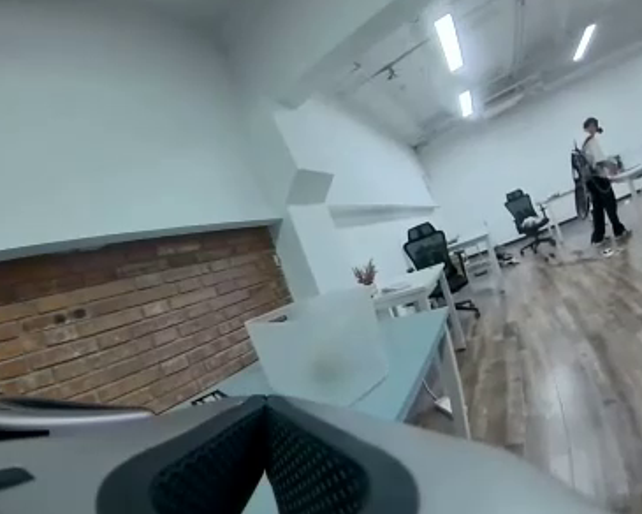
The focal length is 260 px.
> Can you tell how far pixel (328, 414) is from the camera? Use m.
approximately 0.095 m
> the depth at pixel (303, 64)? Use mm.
approximately 1317 mm
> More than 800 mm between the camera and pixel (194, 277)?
yes
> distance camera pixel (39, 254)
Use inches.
approximately 23.1 in
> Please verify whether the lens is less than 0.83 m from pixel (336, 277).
no
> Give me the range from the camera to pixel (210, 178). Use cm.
approximately 113.4 cm
